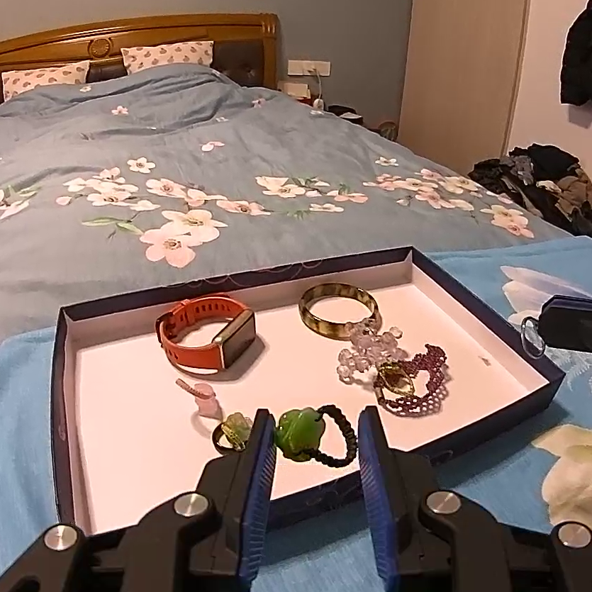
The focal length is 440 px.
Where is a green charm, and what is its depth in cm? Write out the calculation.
Position in the image: (300, 429)
Endpoints: (288, 459), (309, 407)
Apparent size = √((309 − 288)² + (459 − 407)²) = 56 px
Actual size ≈ 1.6 cm
Depth = focal length × actual size ÷ apparent size = 440 × 1.6 ÷ 56 = 12.6 cm
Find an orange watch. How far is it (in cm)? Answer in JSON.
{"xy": [217, 356], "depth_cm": 26.9}
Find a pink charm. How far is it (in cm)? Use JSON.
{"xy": [209, 408], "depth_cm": 25.0}
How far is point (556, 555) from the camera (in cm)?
6.1
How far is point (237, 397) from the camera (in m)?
0.26
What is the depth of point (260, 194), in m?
0.83
